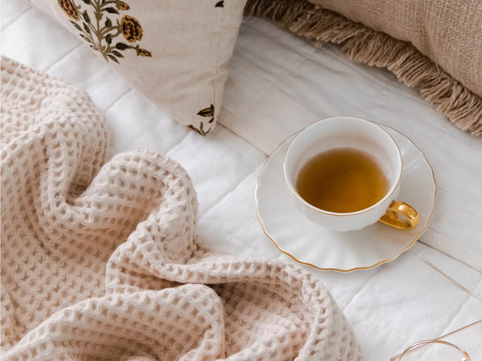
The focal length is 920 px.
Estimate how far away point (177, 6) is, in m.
0.724
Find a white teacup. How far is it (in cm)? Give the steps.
Position in the image: (365, 144)
Edge pixels: (304, 128), (412, 228)
Size in pixels = sqrt((412 - 304)^2 + (228 - 128)^2) = 147 px
Actual size: about 11.4 cm
Distance from the camera = focal length * actual size / size in pixels = 920 * 11.4 / 147 = 71.3 cm
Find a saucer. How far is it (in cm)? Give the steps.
Position in the image: (343, 242)
Edge pixels: (261, 225), (434, 206)
Size in pixels = sqrt((434 - 261)^2 + (225 - 206)^2) = 174 px
Actual size: about 13.7 cm
Distance from the camera = focal length * actual size / size in pixels = 920 * 13.7 / 174 = 72.4 cm
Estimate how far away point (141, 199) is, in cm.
70.1
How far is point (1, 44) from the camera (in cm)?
83.7
